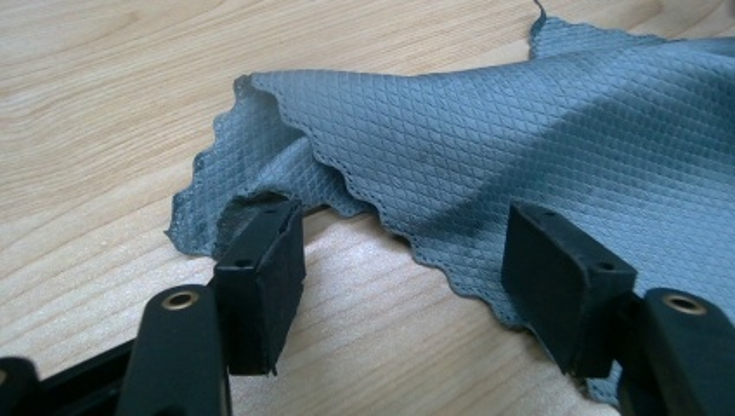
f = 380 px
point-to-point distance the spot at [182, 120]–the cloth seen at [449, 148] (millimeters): 98
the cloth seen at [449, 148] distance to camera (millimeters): 108
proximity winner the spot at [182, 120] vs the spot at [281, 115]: spot at [281, 115]
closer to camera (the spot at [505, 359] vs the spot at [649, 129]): spot at [505, 359]
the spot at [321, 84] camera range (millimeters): 111
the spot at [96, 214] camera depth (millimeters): 118
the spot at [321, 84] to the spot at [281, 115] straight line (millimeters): 15
